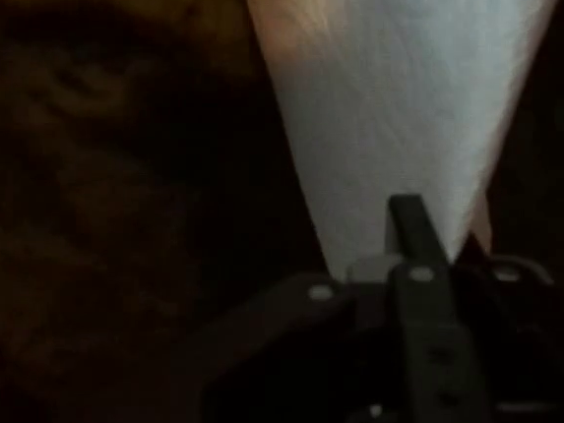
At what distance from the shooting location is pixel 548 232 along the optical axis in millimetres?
446

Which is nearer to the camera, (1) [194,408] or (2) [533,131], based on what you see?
(1) [194,408]

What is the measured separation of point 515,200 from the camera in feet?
1.392

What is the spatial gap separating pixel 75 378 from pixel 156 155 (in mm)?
189

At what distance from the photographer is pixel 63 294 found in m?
0.428

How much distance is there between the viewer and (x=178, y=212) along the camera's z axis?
39.7cm

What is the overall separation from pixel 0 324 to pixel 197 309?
11.6 cm

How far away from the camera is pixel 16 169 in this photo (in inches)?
14.42

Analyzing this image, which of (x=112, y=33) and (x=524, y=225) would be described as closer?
(x=112, y=33)

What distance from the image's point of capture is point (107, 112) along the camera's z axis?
1.144 feet

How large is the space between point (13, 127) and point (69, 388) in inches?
8.21

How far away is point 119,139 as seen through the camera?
0.360 meters

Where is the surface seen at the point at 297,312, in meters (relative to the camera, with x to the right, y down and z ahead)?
(0.002, 0.016, 0.113)

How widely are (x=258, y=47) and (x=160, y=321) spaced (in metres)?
0.200

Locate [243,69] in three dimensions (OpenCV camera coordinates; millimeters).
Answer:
(-18, -68, 340)

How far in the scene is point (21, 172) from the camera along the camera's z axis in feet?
1.205

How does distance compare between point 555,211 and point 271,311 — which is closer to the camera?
point 271,311
